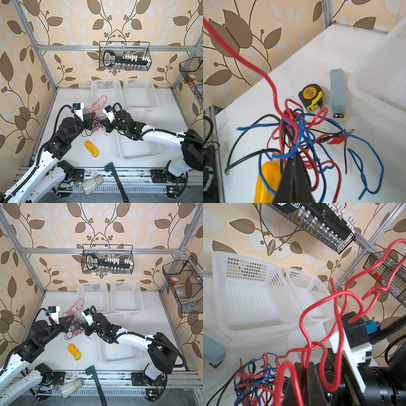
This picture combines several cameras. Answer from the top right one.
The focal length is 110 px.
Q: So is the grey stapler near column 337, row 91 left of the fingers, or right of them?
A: right
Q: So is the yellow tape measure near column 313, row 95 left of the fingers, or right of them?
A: right
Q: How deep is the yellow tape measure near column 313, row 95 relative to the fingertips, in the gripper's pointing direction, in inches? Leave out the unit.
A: 9.1
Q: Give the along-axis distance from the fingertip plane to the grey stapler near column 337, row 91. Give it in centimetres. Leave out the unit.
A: 19.0
